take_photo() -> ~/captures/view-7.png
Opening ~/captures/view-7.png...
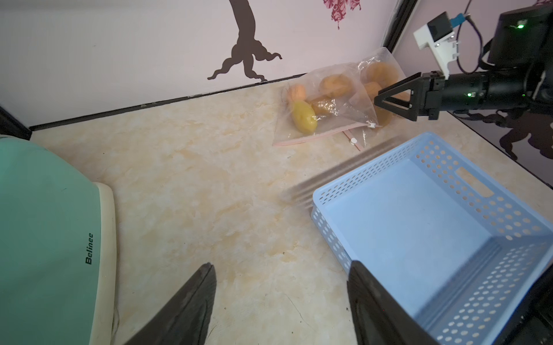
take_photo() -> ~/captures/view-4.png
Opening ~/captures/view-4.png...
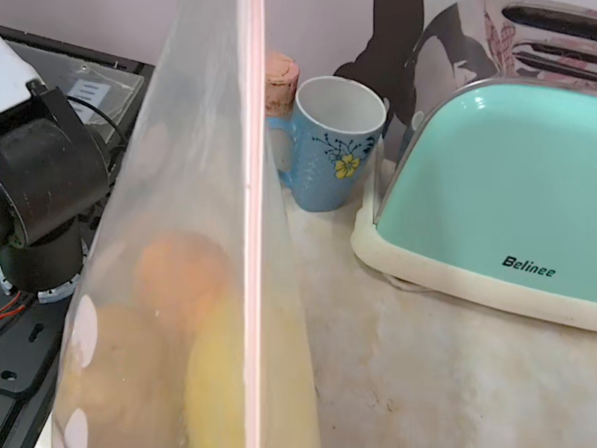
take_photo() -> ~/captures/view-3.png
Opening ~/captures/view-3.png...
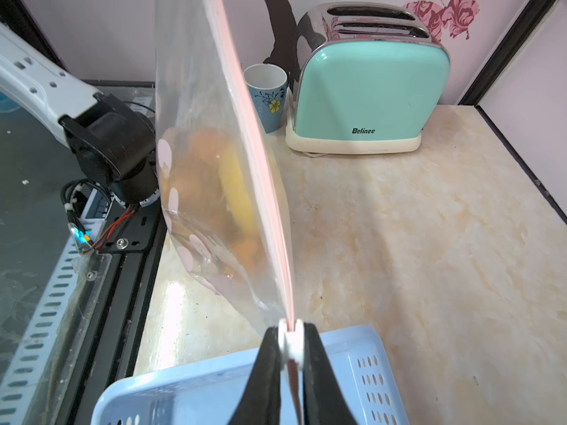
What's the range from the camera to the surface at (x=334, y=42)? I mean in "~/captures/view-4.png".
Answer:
587 mm.
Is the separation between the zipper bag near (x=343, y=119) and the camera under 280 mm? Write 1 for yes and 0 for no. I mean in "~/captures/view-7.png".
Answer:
0
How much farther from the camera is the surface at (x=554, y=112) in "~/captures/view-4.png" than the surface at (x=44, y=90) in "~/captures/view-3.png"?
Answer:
94 mm.
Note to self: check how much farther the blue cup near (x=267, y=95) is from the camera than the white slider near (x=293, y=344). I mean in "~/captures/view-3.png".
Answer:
334 mm.
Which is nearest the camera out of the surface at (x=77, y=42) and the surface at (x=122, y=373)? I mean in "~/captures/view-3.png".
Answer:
The surface at (x=122, y=373).
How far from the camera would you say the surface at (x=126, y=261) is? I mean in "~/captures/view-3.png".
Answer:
352 mm.
